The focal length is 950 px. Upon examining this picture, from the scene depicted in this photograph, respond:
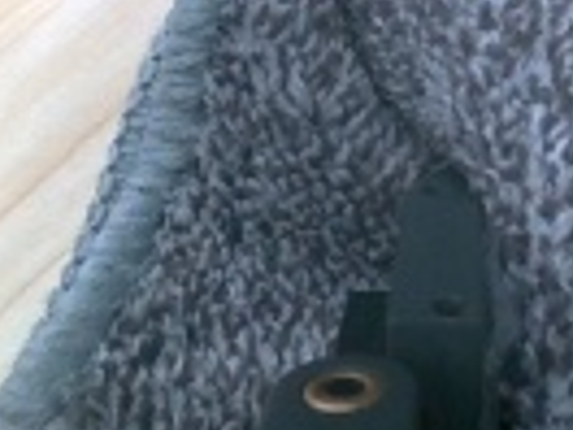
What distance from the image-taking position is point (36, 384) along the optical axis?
10.1 centimetres

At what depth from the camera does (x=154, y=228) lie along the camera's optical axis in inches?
3.97

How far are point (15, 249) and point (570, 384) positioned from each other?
0.123 meters

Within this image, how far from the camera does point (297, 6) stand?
0.096m

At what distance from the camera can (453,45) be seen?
8.5 cm

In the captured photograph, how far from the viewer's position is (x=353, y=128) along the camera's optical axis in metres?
0.098

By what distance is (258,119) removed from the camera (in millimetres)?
99

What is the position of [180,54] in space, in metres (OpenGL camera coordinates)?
(-0.010, 0.016, -0.098)

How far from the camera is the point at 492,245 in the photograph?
0.077 meters

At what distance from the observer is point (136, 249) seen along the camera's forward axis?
101 mm

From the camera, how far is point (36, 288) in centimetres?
17.1

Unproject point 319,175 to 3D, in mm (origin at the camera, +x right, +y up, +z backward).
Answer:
(4, 4, -100)

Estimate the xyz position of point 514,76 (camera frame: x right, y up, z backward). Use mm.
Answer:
(20, 12, -81)

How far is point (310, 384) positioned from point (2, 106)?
0.425ft
